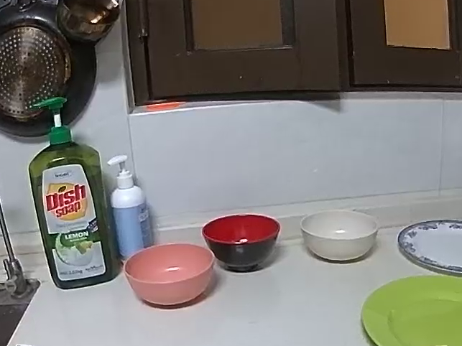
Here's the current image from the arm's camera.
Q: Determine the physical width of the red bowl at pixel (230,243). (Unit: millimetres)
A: 101 mm
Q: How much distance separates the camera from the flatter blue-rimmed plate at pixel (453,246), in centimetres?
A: 69.8 cm
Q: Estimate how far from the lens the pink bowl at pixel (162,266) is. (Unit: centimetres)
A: 65.3 cm
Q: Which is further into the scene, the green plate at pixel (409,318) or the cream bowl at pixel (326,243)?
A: the cream bowl
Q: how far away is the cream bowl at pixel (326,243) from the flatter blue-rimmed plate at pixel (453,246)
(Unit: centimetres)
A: 24.7 cm
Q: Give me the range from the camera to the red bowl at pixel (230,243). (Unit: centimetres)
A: 62.9 cm
